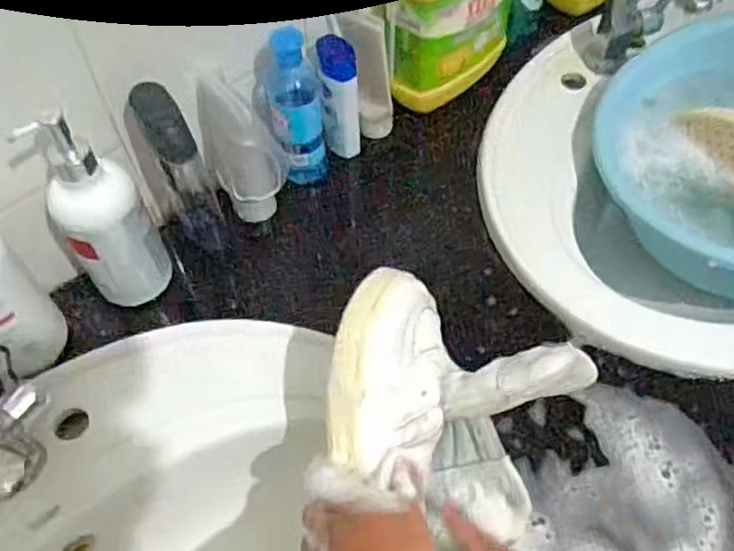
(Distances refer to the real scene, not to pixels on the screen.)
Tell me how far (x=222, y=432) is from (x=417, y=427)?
18.5 cm

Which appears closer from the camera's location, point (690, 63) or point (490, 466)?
point (490, 466)

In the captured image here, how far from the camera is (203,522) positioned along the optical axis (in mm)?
601

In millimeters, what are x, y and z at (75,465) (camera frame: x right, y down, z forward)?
(-226, 147, 533)

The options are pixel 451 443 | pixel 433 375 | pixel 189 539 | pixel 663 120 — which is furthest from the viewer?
pixel 663 120

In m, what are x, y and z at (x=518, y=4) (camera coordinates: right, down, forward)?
(0.166, -0.296, 0.751)

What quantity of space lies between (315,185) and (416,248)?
121mm

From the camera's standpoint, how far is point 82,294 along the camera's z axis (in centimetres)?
61.4

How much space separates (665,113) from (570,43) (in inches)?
5.16

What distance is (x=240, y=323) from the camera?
0.578 m

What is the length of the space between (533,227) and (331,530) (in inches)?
13.68

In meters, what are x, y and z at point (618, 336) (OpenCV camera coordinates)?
(0.217, 0.052, 0.593)

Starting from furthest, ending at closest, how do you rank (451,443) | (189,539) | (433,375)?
(189,539) > (451,443) > (433,375)

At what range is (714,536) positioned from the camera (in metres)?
0.511

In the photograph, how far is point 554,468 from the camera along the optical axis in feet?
1.780

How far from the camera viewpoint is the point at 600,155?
0.670 m

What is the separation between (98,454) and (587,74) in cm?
61.8

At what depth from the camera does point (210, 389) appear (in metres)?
0.561

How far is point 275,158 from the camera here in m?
0.631

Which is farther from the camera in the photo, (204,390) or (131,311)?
(131,311)

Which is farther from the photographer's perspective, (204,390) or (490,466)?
(204,390)

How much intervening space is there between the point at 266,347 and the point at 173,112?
0.202 m

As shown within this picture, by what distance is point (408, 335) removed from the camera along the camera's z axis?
0.466 m
